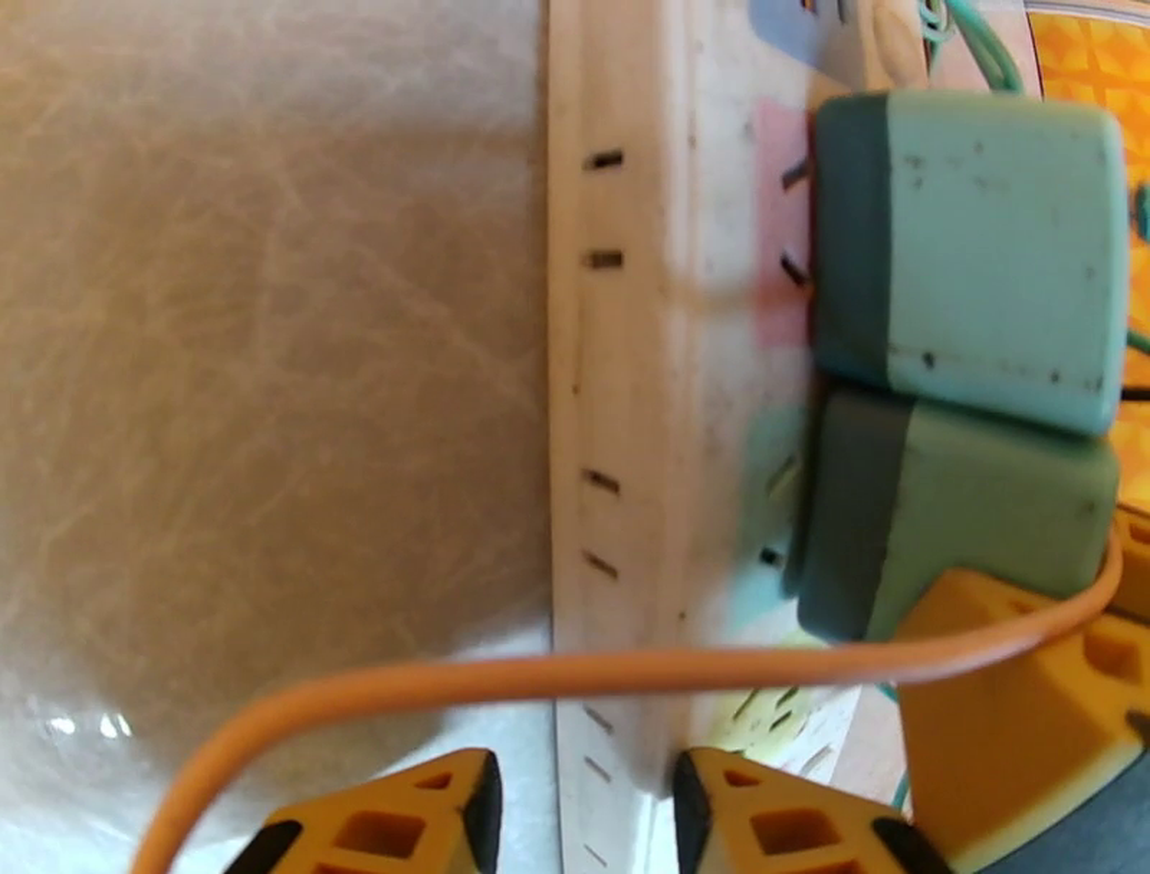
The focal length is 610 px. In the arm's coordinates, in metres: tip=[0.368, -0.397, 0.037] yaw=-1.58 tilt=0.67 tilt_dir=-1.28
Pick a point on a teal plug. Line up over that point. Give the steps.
Teal plug: pixel (972, 213)
Where the gripper would land: (520, 697)
Error right in the image ≈ 0.030 m
Error up in the image ≈ 0.085 m
Image right, in the arm's axes = (cos(yaw), sin(yaw)) = (cos(-1.58), sin(-1.58)) = (-0.009, -1.000)
Image up, in the arm's axes = (-sin(yaw), cos(yaw)) = (1.000, -0.009)
Move = error right * image right + error up * image up = 0.030 * (-0.009, -1.000) + 0.085 * (1.000, -0.009) = (0.085, -0.031) m
Target = tip + move = (0.368, -0.397) + (0.085, -0.031) = (0.453, -0.428) m
Length of the move = sqrt(0.085^2 + (-0.031)^2) = 0.090 m
Lined up before the move (within 0.02 m)? 0.090 >= 0.02, so no
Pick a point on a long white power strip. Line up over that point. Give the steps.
Long white power strip: pixel (680, 98)
Where the gripper would land: (520, 697)
Error right in the image ≈ 0.007 m
Error up in the image ≈ 0.096 m
Image right, in the arm's axes = (cos(yaw), sin(yaw)) = (cos(-1.58), sin(-1.58)) = (-0.009, -1.000)
Image up, in the arm's axes = (-sin(yaw), cos(yaw)) = (1.000, -0.009)
Move = error right * image right + error up * image up = 0.007 * (-0.009, -1.000) + 0.096 * (1.000, -0.009) = (0.096, -0.008) m
Target = tip + move = (0.368, -0.397) + (0.096, -0.008) = (0.464, -0.405) m
Length of the move = sqrt(0.096^2 + (-0.008)^2) = 0.096 m
Lined up before the move (within 0.02 m)? 0.096 >= 0.02, so no
